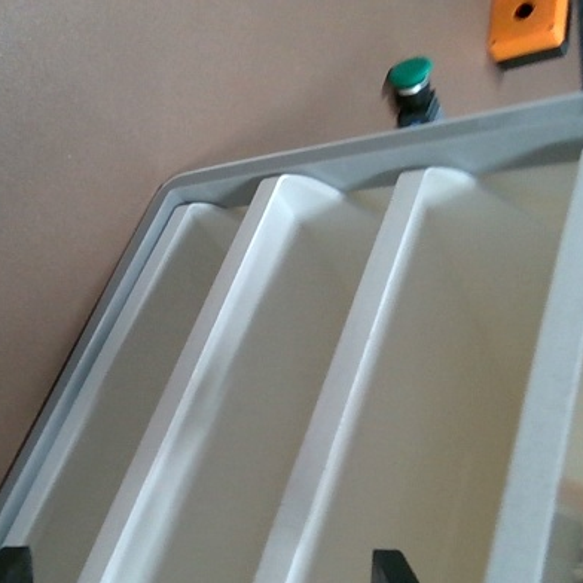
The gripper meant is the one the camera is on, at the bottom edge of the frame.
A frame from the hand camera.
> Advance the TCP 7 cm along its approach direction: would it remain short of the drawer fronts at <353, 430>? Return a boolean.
False
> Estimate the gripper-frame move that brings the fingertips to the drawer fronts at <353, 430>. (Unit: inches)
The TCP reaches the drawer fronts at <353, 430> after a tool-frame translation of 1.9 in to the right, 1.4 in up and 1.4 in forward.
